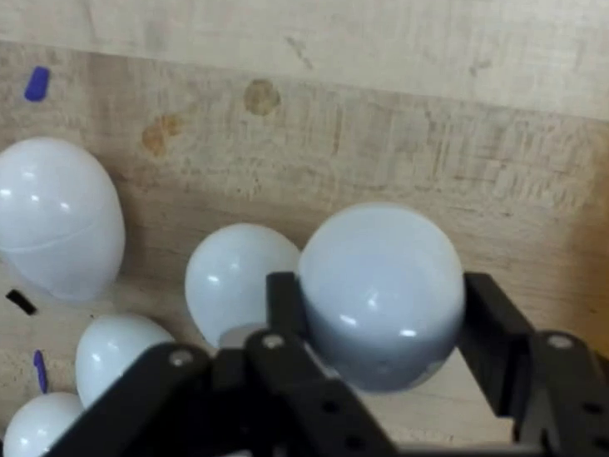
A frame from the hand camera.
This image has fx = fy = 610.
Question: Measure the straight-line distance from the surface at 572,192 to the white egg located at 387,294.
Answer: Best guess: 101 millimetres.

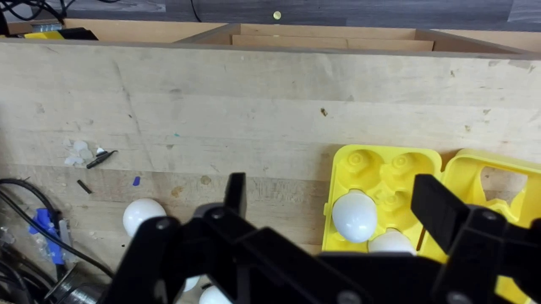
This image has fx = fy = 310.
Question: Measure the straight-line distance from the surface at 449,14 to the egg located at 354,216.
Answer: Best guess: 1129 millimetres.

